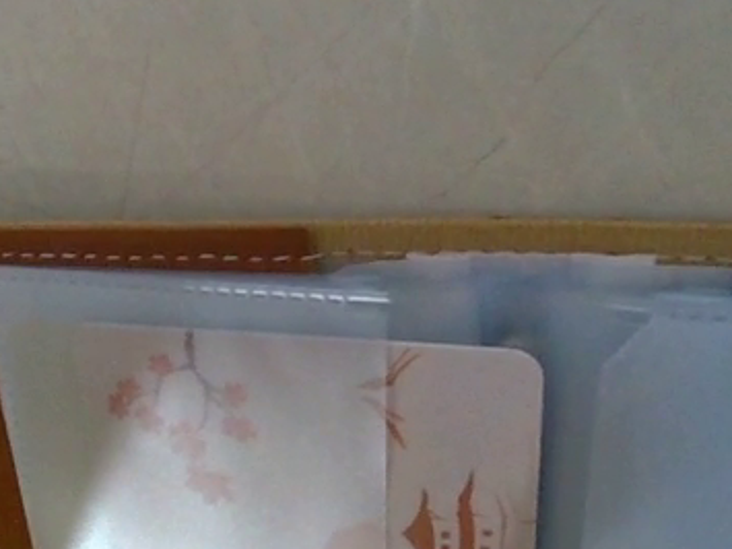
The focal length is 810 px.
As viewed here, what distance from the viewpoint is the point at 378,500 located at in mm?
93

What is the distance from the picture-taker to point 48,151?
10.2 centimetres

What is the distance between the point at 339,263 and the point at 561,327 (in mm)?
25

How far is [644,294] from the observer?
0.270 feet

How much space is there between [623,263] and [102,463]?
68mm

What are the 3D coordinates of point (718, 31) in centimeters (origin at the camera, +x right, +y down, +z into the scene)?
(3.2, -2.2, 8.0)

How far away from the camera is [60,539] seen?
10.9 cm

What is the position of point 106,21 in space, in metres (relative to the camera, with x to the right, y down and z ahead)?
(-0.030, -0.030, 0.094)

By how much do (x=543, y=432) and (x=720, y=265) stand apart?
0.024 metres

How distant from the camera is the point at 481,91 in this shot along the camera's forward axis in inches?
3.41

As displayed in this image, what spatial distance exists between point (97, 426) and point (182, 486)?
1.3cm

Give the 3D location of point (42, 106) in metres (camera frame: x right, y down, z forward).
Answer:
(-0.041, -0.021, 0.100)

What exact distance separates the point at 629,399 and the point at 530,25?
0.038 meters

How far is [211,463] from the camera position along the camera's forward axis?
97mm

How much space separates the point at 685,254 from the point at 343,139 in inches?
1.47

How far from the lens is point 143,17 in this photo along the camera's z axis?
93 mm

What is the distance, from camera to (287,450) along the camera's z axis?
94 millimetres

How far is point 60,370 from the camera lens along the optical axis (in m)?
0.099
